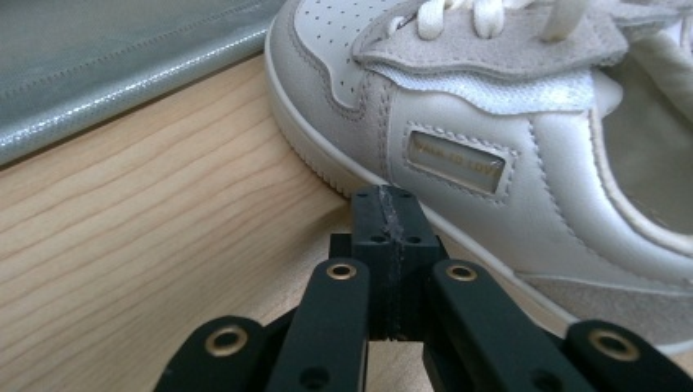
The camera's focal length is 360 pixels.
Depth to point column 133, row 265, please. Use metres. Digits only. 0.106
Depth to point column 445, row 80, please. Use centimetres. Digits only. 8.4
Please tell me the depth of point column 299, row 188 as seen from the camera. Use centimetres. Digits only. 12.5
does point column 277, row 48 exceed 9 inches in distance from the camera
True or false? false
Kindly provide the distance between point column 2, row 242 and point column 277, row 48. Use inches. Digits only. 4.0
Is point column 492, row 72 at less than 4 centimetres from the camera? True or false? false
